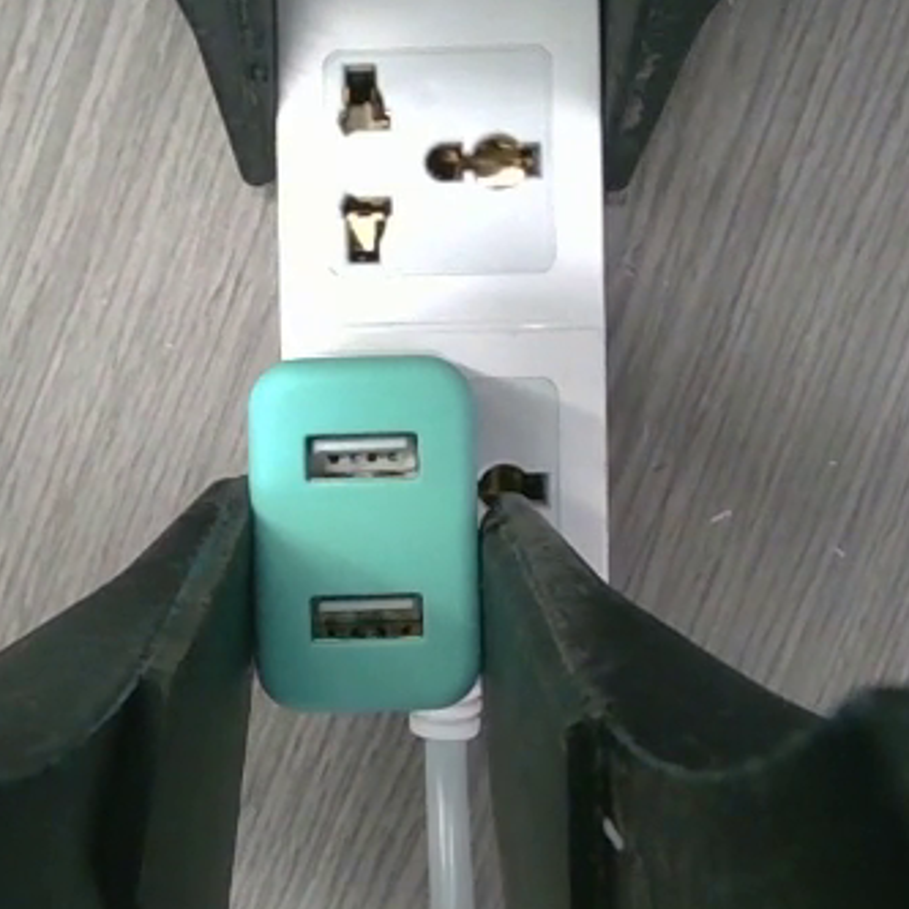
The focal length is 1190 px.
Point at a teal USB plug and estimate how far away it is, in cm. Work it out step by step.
Position in the image: (358, 533)
Edges: (357, 359), (372, 711)
Size in pixels = √((372 − 357)² + (711 − 359)²) = 352 px
Real size ≈ 3.9 cm
Distance from the camera = focal length × real size ÷ size in pixels = 1190 × 3.9 ÷ 352 = 13.2 cm
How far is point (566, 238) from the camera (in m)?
0.175
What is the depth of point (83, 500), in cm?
20.9
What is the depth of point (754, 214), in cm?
20.5
